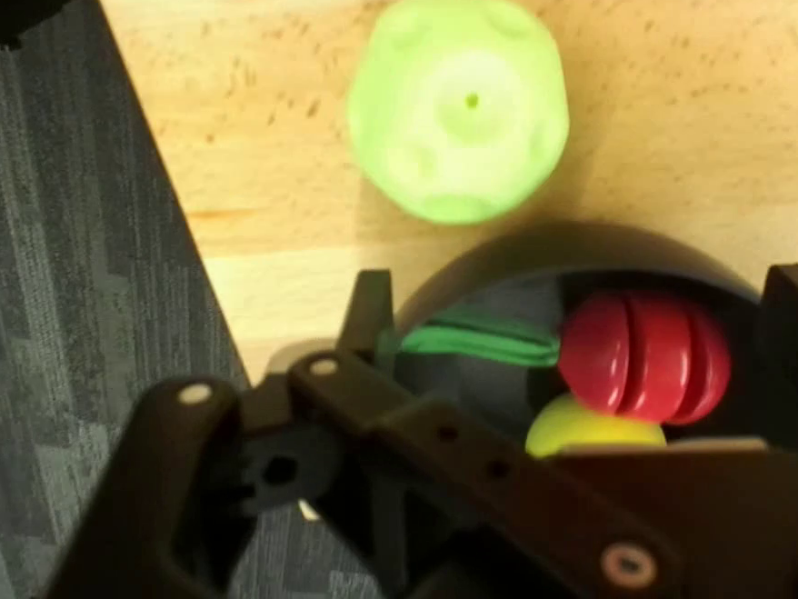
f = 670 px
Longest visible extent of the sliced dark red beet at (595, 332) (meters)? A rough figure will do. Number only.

0.04

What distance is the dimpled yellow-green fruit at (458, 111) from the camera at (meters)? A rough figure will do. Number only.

0.18

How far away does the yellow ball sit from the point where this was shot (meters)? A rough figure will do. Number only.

0.25

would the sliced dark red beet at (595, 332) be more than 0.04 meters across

no

